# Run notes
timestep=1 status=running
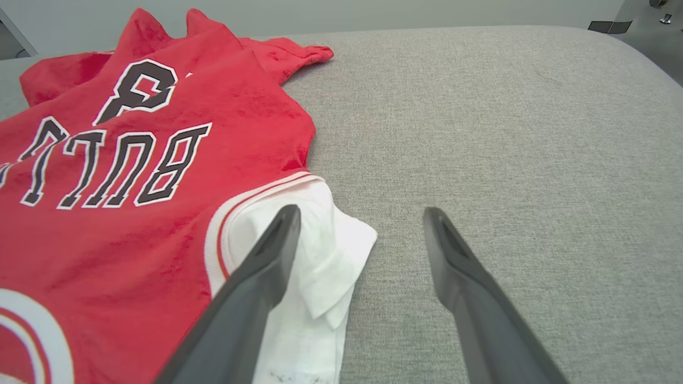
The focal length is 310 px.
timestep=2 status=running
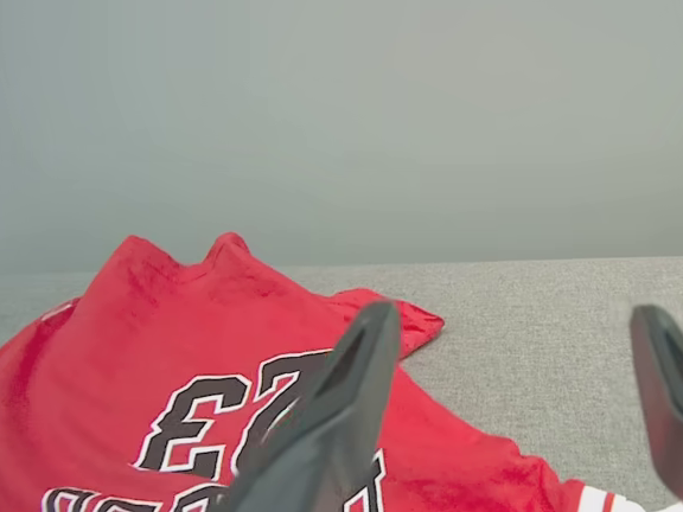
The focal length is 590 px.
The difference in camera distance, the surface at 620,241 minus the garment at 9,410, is 23 cm.
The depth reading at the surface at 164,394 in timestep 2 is 35 cm.
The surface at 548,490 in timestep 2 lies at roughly 23 cm from the camera.
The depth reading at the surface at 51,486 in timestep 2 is 30 cm.
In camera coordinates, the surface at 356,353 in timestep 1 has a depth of 14 cm.
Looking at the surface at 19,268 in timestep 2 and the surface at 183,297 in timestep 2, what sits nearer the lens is the surface at 183,297 in timestep 2.
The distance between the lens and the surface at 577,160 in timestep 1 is 20 cm.
